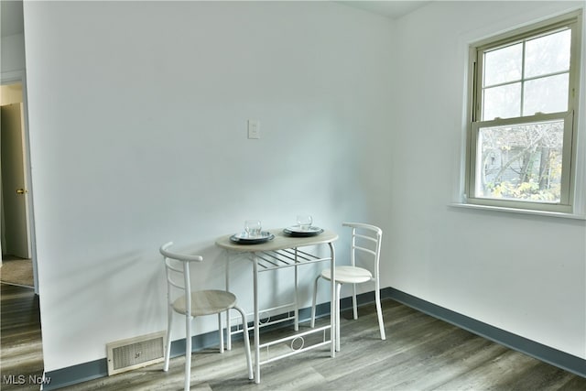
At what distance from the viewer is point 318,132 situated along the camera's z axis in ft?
8.70

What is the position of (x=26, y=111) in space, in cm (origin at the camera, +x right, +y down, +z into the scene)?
(-136, -43, 178)

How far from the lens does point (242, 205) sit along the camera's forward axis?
7.73ft

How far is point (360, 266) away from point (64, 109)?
7.64 feet

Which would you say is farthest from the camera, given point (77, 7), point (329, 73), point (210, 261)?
point (329, 73)

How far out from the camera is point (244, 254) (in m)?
2.38

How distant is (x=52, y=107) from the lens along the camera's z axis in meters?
1.79

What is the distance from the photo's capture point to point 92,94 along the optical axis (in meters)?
1.88

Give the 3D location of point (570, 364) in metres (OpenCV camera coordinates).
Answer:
(1.59, 0.97, 2.00)

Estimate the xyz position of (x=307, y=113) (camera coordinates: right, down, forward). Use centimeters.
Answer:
(11, -61, 259)

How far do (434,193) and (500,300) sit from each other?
873 mm

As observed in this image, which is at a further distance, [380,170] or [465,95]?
[380,170]

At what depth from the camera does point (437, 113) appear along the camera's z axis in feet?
8.86

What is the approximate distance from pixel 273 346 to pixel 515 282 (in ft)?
5.34

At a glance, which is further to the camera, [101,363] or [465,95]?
[465,95]

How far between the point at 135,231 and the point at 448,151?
2235 mm

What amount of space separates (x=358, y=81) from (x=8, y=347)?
2950 millimetres

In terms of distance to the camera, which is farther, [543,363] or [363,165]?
[363,165]

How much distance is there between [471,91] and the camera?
2.49m

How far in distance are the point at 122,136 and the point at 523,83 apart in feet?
8.08

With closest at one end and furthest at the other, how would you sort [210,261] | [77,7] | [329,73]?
[77,7], [210,261], [329,73]

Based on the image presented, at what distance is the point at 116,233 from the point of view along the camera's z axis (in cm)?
198

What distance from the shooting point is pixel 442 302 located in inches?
107
